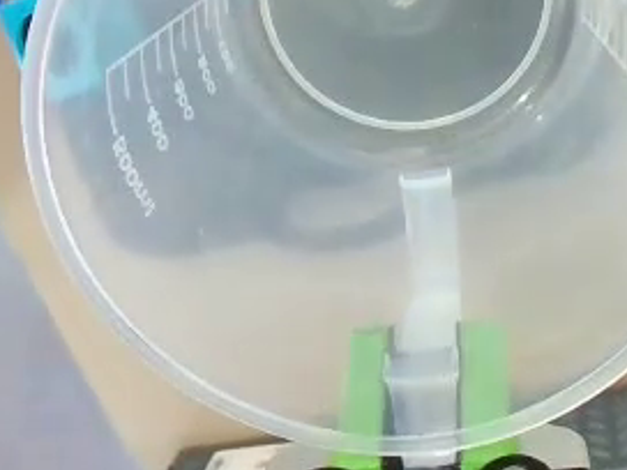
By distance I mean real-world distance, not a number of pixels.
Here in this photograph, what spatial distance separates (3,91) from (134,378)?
0.21 m

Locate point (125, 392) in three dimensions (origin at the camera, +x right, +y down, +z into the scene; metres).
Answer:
(-0.132, 0.112, 0.572)

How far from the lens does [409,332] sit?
0.14m

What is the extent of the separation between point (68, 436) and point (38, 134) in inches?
82.68

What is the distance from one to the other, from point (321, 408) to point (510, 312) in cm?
3.8

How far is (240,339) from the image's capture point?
0.435ft

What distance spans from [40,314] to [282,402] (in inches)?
72.93

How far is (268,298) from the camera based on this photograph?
143mm

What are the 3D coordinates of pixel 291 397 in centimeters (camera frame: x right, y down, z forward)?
(-0.3, 2.5, 12.7)

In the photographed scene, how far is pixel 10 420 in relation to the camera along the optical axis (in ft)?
6.81

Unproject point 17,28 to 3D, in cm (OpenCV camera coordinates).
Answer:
(-14.6, -9.8, 38.3)

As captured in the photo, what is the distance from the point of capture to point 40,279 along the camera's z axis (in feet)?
1.77

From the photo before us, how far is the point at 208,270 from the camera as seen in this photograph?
0.14m

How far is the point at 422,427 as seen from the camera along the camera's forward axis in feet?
0.40

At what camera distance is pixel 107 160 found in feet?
0.40

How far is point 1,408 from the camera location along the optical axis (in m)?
2.06
